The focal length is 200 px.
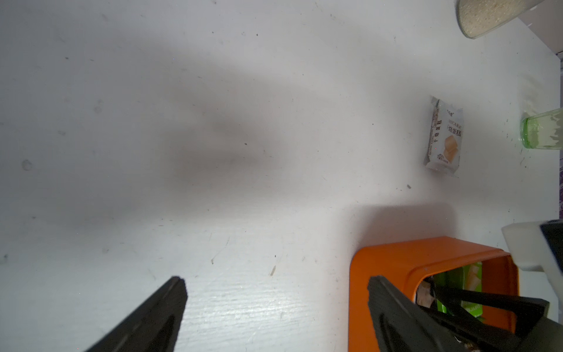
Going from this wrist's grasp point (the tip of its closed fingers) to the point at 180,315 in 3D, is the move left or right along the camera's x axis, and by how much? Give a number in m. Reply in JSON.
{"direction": "left", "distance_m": 0.046}

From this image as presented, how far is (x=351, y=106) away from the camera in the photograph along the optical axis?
0.669ft

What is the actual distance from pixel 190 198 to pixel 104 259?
0.059 meters

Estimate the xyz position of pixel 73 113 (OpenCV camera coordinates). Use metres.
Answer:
(-0.123, -0.033, 0.118)

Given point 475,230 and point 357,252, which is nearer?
point 357,252

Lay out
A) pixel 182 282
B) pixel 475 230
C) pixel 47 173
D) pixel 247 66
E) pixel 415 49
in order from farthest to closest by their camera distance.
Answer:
pixel 475 230, pixel 415 49, pixel 247 66, pixel 47 173, pixel 182 282

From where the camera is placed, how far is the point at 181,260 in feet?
0.458

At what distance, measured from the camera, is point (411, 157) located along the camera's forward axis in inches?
9.41

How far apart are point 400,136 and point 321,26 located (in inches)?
5.67

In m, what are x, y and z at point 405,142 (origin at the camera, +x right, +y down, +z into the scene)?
(0.151, -0.034, 0.235)

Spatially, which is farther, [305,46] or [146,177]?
[305,46]

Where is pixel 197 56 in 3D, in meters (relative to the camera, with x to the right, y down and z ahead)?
(-0.061, -0.081, 0.147)

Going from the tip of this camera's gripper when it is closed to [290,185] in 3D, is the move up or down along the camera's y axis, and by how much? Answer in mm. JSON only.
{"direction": "up", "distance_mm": 40}

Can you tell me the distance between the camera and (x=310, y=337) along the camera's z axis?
179 millimetres

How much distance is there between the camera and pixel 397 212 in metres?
0.227

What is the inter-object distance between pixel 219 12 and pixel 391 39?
0.196 meters

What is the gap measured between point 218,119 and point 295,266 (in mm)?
133

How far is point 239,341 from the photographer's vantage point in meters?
0.154

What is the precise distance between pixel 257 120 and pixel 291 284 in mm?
135

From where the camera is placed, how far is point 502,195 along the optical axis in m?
0.327

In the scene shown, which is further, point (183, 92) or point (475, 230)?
point (475, 230)

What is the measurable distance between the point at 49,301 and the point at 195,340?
0.089 m

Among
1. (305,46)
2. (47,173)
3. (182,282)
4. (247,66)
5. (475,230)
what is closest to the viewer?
(182,282)

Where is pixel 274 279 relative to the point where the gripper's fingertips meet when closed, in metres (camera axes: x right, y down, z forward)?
(-0.004, 0.034, 0.071)

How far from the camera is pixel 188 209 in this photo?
142mm

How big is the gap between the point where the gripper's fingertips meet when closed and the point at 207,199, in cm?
8.1

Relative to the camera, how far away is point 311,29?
0.188m
